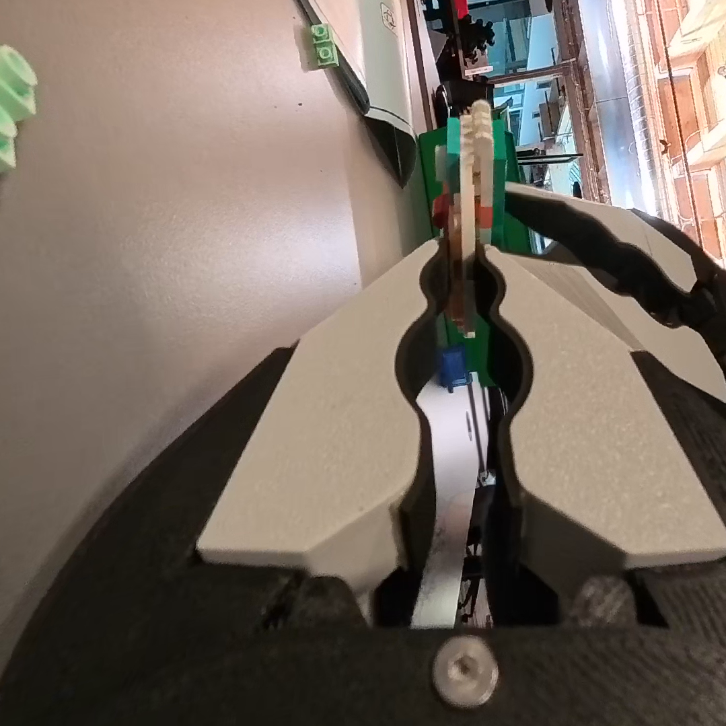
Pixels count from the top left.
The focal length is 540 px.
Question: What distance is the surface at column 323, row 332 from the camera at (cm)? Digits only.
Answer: 10.3

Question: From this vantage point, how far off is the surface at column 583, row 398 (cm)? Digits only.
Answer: 8.2

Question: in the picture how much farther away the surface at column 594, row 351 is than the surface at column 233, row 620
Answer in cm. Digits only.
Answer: 2.5

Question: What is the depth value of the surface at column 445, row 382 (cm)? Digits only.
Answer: 46.7

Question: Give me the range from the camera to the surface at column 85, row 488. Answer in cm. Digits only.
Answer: 8.7

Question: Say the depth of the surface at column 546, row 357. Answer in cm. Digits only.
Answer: 9.0

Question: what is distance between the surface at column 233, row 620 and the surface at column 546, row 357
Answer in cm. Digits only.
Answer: 5.9

